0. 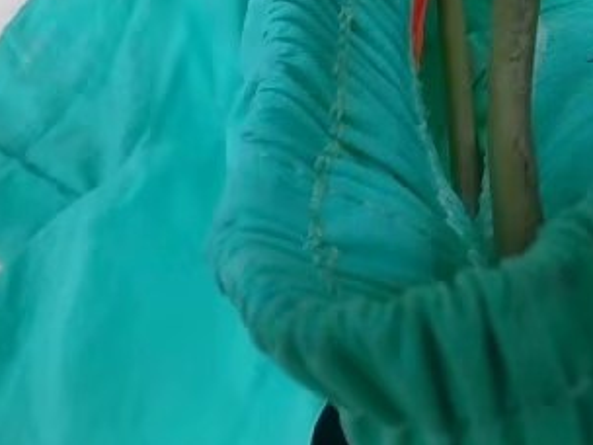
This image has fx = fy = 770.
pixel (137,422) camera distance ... 0.238 metres
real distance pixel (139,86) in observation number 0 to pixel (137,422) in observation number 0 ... 0.128 metres
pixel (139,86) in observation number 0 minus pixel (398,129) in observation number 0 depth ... 0.220 metres
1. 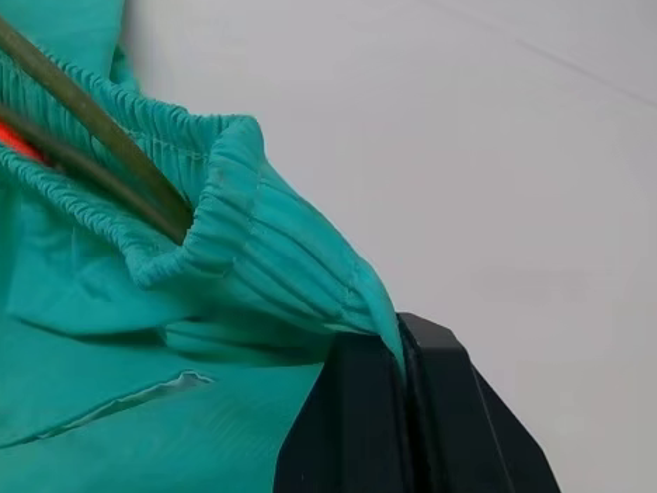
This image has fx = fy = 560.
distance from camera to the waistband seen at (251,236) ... 0.086 metres
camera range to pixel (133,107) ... 0.104 metres
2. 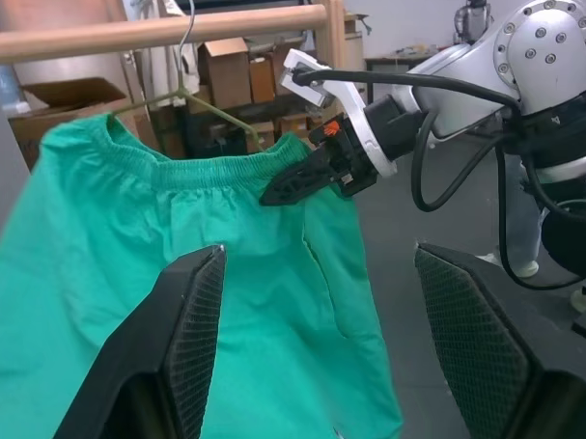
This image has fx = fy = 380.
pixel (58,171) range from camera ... 0.306 metres
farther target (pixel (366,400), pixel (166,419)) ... pixel (366,400)
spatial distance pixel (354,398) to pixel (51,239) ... 0.289 metres
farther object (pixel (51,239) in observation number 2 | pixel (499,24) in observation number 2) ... pixel (51,239) in observation number 2
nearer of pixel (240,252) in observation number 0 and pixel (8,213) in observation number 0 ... pixel (240,252) in observation number 0
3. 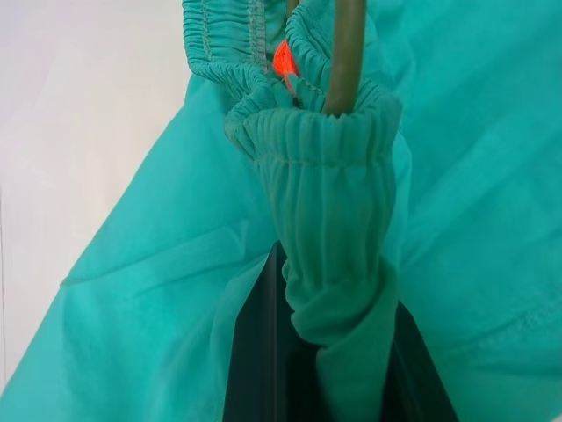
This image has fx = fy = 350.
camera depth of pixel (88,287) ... 0.136 metres
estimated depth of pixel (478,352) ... 0.097 metres
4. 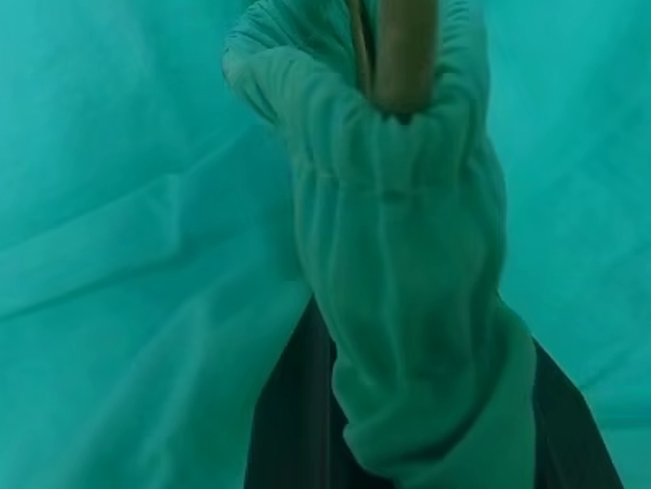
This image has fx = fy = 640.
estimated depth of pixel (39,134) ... 0.125 metres
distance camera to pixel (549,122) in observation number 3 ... 0.120 metres
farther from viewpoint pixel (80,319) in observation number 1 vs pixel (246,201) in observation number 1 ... pixel (80,319) in observation number 1
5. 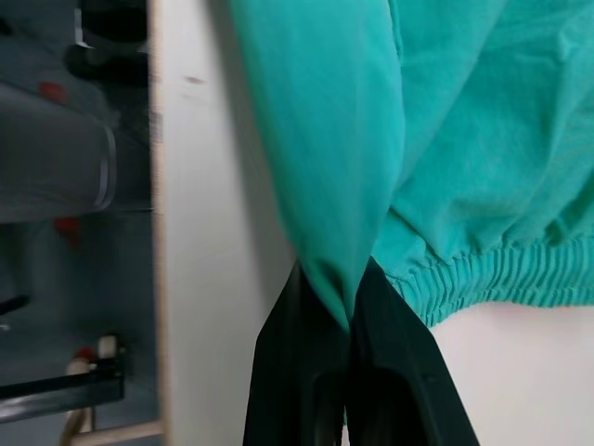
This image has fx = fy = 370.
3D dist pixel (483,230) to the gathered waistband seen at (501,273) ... 0.015 metres
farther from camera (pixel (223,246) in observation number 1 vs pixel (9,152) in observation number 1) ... pixel (9,152) in observation number 1
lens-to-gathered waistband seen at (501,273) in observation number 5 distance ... 0.109 metres
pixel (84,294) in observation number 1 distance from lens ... 0.117 metres
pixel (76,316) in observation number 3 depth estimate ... 0.135 metres
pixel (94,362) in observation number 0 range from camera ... 0.247 metres
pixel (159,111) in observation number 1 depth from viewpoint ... 0.102 metres
